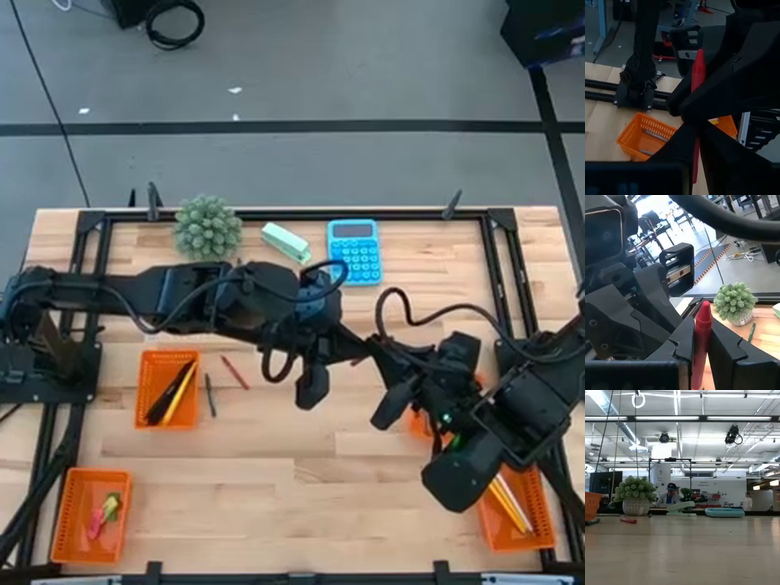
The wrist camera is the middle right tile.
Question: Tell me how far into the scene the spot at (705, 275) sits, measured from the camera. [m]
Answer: 3.366 m

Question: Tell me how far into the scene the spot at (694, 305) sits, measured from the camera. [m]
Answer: 0.878 m

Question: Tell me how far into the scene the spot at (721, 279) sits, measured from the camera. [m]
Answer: 2.907 m

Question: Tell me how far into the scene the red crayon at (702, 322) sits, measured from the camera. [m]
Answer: 0.086 m

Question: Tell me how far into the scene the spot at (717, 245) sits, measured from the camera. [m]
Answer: 4.381 m

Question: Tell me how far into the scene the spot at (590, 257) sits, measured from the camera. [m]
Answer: 0.142 m

